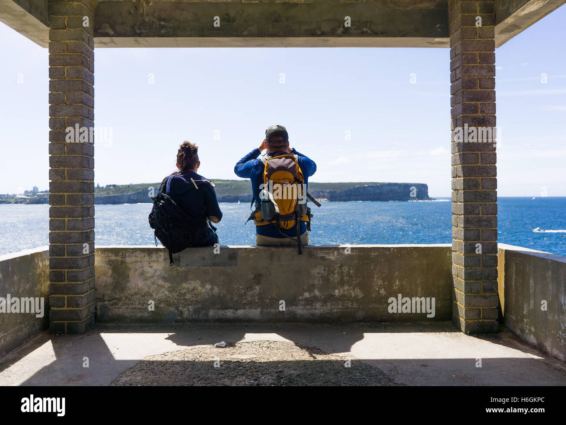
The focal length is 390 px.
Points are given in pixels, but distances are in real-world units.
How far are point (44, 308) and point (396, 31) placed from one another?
4.98m

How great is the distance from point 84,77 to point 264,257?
2.70 meters

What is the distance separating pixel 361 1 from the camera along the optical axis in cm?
452

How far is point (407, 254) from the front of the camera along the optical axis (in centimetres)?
449

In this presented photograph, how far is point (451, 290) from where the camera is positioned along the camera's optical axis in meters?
4.49

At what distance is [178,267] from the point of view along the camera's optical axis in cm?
448

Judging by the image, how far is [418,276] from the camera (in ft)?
14.8

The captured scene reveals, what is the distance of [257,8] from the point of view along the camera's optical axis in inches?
179

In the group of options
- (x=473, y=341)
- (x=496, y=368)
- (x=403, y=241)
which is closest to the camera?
(x=496, y=368)

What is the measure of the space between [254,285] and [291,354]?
3.65ft

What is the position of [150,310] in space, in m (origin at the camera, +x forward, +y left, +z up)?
(4.50, 1.51, -1.12)

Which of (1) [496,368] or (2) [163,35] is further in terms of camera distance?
(2) [163,35]

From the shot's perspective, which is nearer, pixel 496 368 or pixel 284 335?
pixel 496 368

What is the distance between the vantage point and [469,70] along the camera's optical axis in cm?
410

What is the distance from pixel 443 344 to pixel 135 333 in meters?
3.11

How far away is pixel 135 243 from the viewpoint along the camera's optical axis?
57.1 metres

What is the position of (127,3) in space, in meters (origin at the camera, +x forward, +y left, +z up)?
(4.50, 1.77, 2.38)

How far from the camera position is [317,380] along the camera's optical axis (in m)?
2.99

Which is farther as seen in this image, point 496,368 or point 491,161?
point 491,161

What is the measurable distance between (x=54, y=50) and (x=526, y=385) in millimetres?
5249

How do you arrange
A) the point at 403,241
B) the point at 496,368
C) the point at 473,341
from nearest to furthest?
1. the point at 496,368
2. the point at 473,341
3. the point at 403,241

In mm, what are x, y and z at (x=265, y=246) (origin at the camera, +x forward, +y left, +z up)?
(4562, 197, -389)

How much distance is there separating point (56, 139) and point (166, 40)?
1681 millimetres
